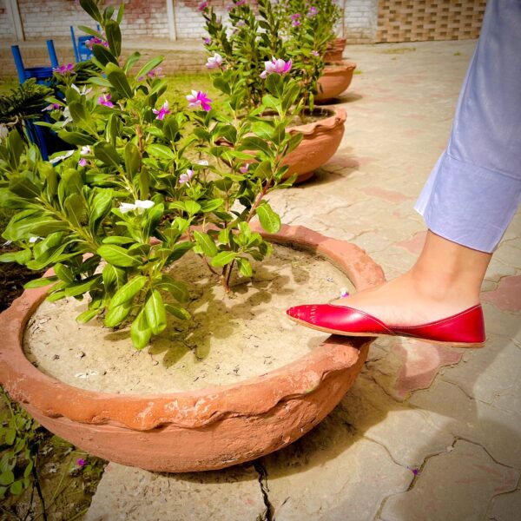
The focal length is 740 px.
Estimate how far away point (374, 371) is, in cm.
115.8
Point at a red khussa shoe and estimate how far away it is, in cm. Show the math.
Position in the image: (374, 326)
Edge pixels: (287, 314), (484, 332)
Apparent span = √((484 - 287)² + (332 - 314)²) = 198 px
Actual span ≈ 23.7 cm
Depth = focal length × actual span / apparent span = 740 × 23.7 / 198 = 88.6 cm
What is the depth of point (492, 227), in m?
0.839
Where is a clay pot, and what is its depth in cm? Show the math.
Position in the image: (316, 143)
Edge pixels: (291, 174), (342, 108)
Apparent span = √((342 - 291)² + (174 - 108)²) = 83 px
Actual span ≈ 20.8 cm
Depth = focal length × actual span / apparent span = 740 × 20.8 / 83 = 185.4 cm
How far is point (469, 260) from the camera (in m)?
0.860
